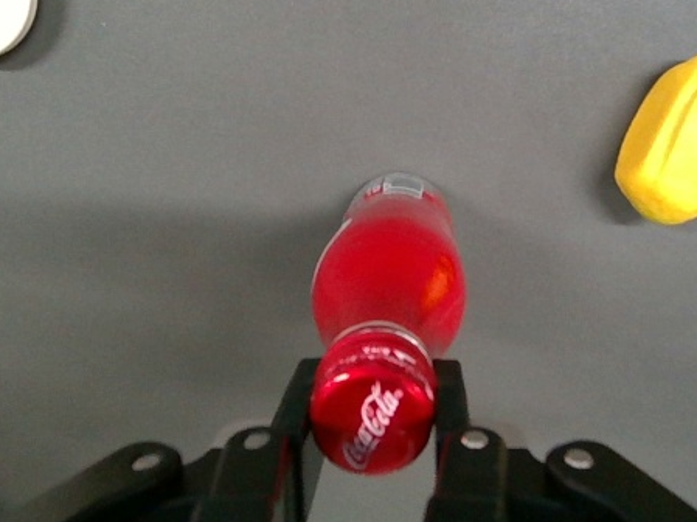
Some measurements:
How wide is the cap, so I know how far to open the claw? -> 2.6 centimeters
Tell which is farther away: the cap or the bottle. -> the bottle
